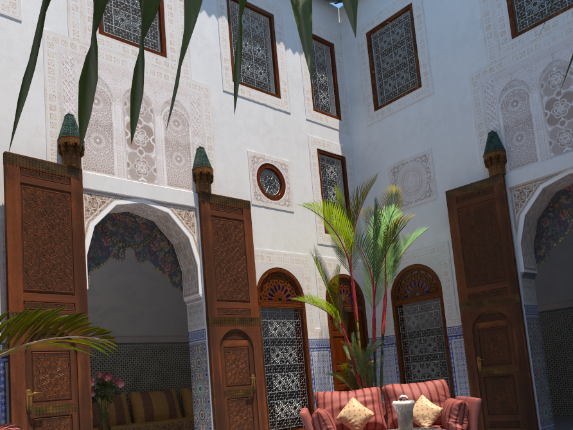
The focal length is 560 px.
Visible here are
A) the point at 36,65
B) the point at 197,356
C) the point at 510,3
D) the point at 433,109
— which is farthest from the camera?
the point at 433,109

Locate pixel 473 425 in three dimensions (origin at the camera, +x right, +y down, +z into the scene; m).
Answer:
(1.38, 1.53, 3.96)

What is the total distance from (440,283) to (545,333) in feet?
7.70

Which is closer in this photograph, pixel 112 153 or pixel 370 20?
pixel 112 153

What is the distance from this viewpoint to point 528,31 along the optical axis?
219 inches

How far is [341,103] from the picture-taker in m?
7.02

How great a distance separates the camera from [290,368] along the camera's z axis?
27.5 feet

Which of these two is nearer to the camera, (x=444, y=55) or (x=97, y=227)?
(x=97, y=227)

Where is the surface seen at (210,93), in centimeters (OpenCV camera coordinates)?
(-73, -114, 563)

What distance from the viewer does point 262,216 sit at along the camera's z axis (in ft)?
18.6

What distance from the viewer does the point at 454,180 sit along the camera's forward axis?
587 centimetres

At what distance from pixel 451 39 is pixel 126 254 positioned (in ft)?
14.5

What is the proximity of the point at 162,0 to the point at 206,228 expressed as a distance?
7.08ft

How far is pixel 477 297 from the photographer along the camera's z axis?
5.34 m

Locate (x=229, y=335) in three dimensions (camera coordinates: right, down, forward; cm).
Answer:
(-51, 107, 491)

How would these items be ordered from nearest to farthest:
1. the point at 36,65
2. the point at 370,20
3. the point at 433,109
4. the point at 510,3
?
1. the point at 36,65
2. the point at 510,3
3. the point at 433,109
4. the point at 370,20

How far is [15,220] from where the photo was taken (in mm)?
3910

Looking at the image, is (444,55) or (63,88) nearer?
(63,88)

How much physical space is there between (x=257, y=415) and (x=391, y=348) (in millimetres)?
1909

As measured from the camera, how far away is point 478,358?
5219 mm

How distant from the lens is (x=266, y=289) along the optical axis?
17.9ft

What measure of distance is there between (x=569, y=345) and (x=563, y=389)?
56 cm

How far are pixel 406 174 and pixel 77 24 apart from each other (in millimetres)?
3512
